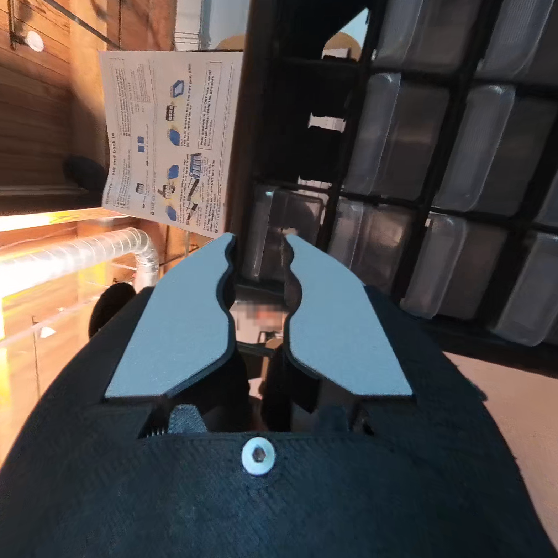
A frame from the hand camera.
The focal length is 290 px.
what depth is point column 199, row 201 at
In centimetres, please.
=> 47.9 cm
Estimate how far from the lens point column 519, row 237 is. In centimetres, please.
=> 15.1 cm
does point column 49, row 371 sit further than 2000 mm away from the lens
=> yep
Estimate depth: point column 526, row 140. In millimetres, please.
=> 139 mm
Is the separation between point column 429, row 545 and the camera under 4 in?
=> yep
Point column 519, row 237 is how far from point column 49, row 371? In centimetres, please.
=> 422.9 cm
